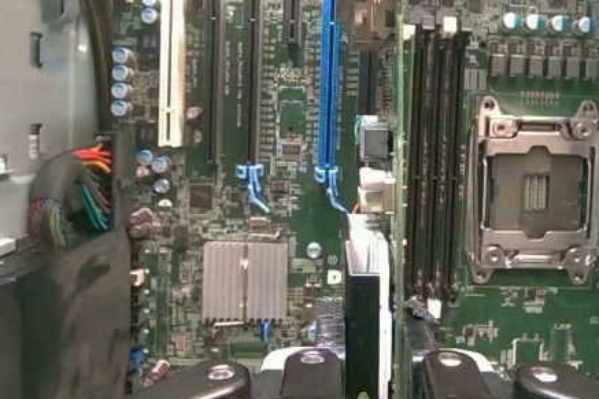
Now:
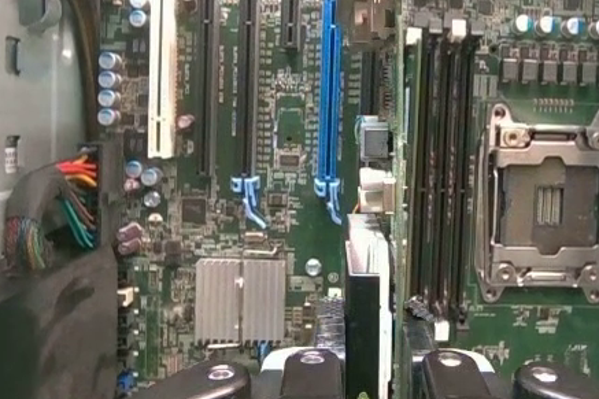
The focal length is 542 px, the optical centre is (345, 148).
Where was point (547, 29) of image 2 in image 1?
[533, 26]
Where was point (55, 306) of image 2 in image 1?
[76, 279]
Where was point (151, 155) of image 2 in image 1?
[161, 144]
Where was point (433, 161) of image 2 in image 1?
[427, 150]
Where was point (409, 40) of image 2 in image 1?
[404, 37]
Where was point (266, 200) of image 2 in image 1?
[269, 187]
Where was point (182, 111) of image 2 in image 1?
[190, 103]
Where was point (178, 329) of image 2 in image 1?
[186, 308]
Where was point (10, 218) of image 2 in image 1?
[33, 200]
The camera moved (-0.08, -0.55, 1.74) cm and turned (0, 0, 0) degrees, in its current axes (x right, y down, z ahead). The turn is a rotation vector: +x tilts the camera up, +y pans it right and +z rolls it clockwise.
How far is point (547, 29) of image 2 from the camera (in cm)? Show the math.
Same point in image 1: (533, 26)
Lens distortion: small
Without the rotation = (533, 26) rotated by (0, 0, 0) degrees = (533, 26)
Disparity in x = 533 - 547 = -14 px
Pixels from centre = 533 - 345 = 188 px
Depth = (focal length × move right - pixels from centre × move ahead) / disparity = (542 × (-0.08) - 188 × 1.74) / (-14) = (-43.36 - 327.12) / (-14) = -370.48 / (-14) = 26.5 cm
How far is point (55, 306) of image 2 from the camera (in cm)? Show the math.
Same point in image 1: (76, 279)
Lens distortion: small
Without the rotation = (76, 279) rotated by (0, 0, 0) degrees = (76, 279)
Disparity in y = 279 - 306 = -27 px
Pixels from centre = 279 - 148 = 131 px
Depth = (focal length × move down - pixels from centre × move ahead) / disparity = (542 × (-0.55) - 131 × 1.74) / (-27) = (-298.1 - 227.94) / (-27) = -526.04 / (-27) = 19.5 cm
